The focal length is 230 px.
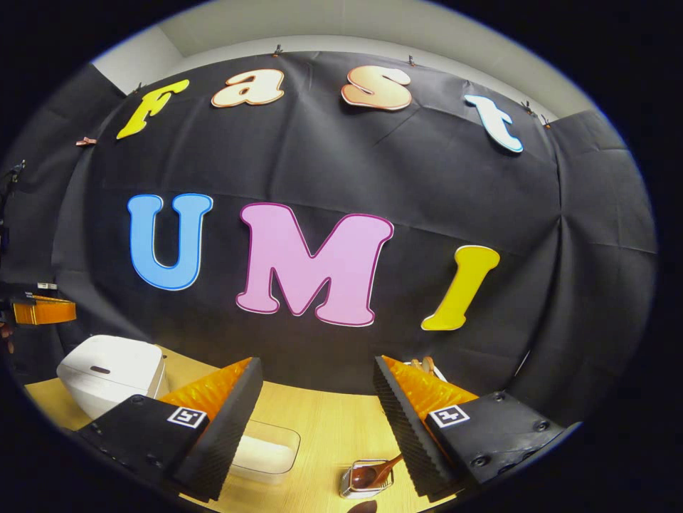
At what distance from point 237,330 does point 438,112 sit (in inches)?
36.55

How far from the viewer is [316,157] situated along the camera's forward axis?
1.692 ft

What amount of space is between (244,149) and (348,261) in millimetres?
423

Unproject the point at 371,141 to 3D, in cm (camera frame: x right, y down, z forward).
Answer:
(8.6, -33.4, 52.0)

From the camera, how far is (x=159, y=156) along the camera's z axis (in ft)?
1.493

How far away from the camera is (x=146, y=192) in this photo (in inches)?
18.25

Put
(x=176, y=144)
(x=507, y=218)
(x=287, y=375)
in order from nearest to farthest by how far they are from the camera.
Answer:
(x=176, y=144) → (x=507, y=218) → (x=287, y=375)

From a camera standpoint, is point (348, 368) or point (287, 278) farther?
point (348, 368)

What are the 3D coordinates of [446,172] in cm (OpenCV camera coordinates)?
(28.5, -25.0, 52.9)

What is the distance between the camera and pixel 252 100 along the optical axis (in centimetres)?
48.7

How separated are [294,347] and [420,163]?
658mm

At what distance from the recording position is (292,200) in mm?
519

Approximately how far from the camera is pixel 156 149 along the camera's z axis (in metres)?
0.449

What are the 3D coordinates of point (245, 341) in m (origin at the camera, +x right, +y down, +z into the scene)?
(-0.275, 0.282, 0.582)

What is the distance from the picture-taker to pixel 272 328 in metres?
0.566

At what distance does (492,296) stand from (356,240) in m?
0.473

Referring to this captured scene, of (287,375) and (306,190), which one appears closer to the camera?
(306,190)

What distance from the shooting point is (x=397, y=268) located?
55.7cm

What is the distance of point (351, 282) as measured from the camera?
544 millimetres

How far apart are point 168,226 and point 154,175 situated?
0.638 feet

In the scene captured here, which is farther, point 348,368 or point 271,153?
point 348,368

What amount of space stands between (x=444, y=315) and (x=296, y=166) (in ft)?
1.990

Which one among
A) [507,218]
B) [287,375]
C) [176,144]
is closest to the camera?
[176,144]
